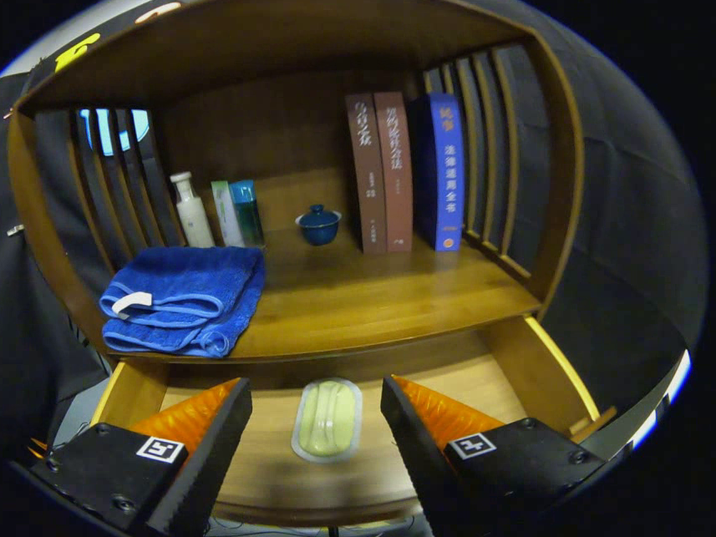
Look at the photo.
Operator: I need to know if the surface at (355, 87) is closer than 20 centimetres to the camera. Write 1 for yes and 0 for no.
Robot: 0
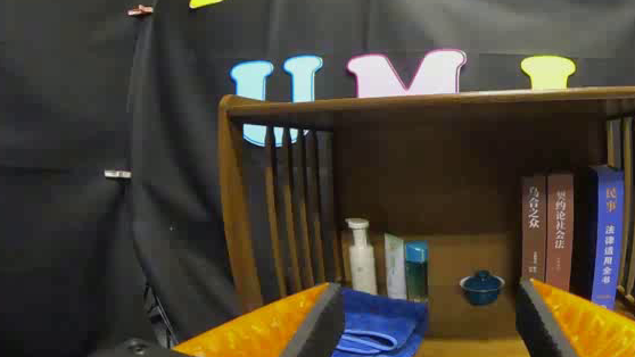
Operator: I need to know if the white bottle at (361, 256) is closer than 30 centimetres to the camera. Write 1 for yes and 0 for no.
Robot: 0
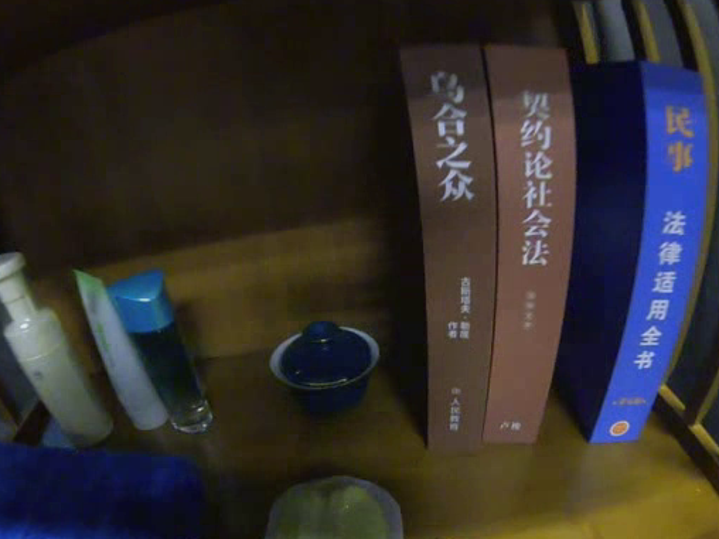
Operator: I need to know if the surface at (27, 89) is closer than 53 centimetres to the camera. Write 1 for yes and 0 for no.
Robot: 1
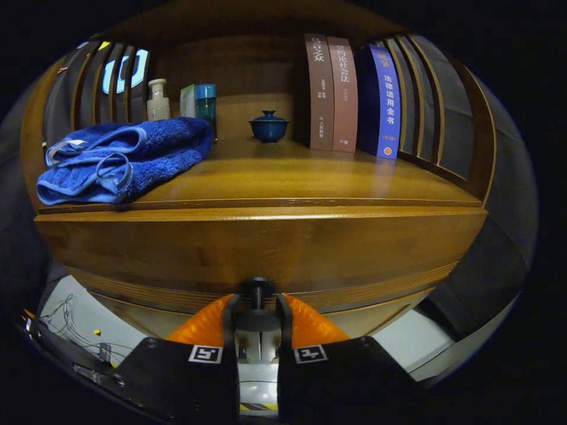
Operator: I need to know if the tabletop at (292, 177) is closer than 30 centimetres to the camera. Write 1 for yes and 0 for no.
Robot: 1
